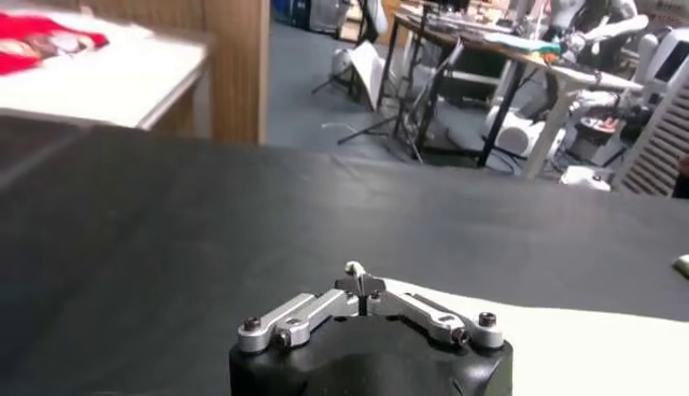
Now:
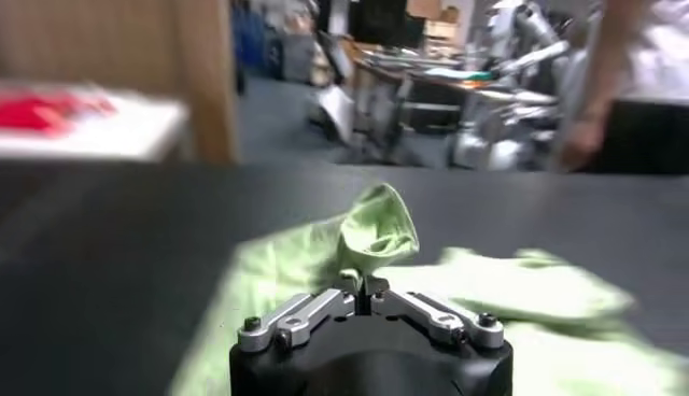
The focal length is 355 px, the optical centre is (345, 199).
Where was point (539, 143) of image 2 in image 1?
[591, 131]
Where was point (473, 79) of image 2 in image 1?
[542, 51]
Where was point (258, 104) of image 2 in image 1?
[281, 54]
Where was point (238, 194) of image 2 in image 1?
[287, 210]
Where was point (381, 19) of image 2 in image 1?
out of view
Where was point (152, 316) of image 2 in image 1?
out of view
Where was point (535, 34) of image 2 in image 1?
[613, 4]
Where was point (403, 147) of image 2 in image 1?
[436, 121]
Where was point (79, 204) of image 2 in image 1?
[9, 214]
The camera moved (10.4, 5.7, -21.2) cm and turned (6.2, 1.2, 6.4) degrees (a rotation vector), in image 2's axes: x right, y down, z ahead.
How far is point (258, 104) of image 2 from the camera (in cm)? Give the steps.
In image 1: (281, 54)
Lens distortion: small
With the camera's turn undone = (281, 54) rotated by (-6.2, -1.2, -6.4) degrees = (263, 105)
Parallax in x = 263 - 258 = 5 px, too small to triangulate
Depth: about 451.4 cm
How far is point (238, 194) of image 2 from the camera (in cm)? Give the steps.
In image 1: (287, 210)
Lens distortion: small
With the camera's turn undone = (287, 210) rotated by (-6.2, -1.2, -6.4) degrees = (282, 256)
Parallax in y = 256 - 194 = 62 px
Pixels from centre = 256 - 199 = 57 px
Depth = (focal length * move down - pixels from centre * move ahead) / parallax = (355 * 5.7 - 57 * (-21.2)) / 62 = (2023.5 - (-1208.4)) / 62 = 3231.9 / 62 = 52.1 cm
